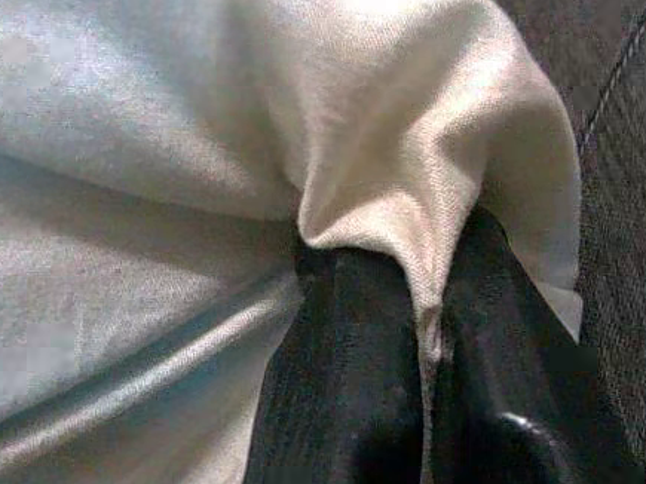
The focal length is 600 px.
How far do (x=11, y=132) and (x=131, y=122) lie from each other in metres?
0.014

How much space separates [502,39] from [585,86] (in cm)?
7.1

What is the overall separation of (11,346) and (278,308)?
3.5 cm

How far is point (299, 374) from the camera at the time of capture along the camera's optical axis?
0.063 metres

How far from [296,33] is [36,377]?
55 mm

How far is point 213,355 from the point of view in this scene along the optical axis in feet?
0.303

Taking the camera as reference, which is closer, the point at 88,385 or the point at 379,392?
the point at 379,392

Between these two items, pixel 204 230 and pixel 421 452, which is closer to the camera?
pixel 421 452

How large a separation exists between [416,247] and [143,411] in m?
0.047

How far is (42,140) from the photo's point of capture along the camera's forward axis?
0.073 meters

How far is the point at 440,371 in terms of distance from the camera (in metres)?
0.068

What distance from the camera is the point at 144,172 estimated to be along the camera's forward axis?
0.252 feet

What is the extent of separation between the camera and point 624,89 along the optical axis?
123 mm

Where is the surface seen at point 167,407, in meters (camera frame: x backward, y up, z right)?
(-0.092, -0.024, -0.023)

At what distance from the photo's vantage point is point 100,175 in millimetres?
77

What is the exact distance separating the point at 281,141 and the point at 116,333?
3.5 centimetres

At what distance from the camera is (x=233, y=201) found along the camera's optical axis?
3.24 inches

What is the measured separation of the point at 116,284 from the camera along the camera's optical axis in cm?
8.5

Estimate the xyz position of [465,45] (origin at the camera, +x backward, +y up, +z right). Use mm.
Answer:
(-73, 24, 18)

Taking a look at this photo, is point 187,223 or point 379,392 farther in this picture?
point 187,223

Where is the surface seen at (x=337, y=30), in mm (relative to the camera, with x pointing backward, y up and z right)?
(-68, 24, 2)
